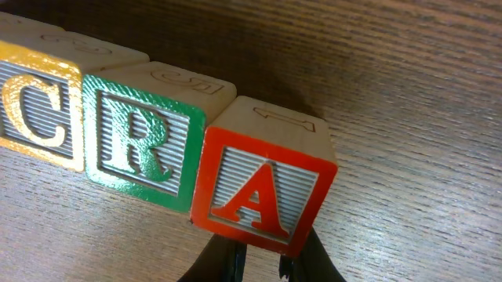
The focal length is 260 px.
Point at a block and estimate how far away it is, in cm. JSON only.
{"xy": [267, 171], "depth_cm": 5.6}
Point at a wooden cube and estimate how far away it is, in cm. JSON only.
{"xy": [14, 23], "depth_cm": 7.3}
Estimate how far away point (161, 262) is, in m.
0.12
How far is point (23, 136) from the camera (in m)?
0.07
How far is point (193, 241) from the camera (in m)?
0.11
